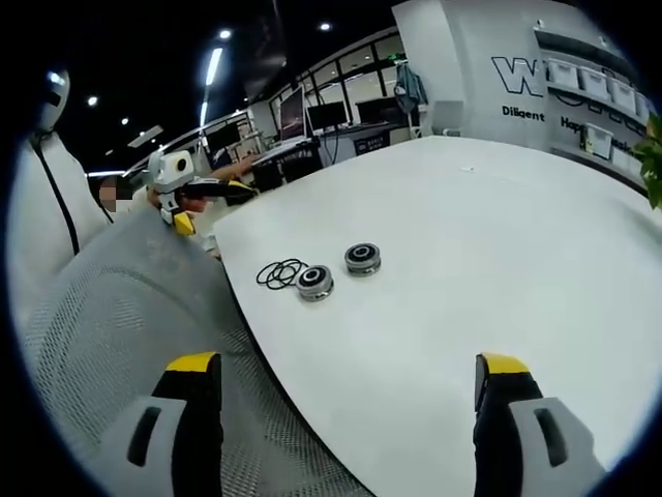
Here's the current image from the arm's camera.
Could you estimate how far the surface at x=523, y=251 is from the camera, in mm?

around 205 millimeters

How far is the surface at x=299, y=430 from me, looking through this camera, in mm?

around 130 millimeters

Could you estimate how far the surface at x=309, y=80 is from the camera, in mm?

around 3824 millimeters

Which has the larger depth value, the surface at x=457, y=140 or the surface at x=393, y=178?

the surface at x=457, y=140

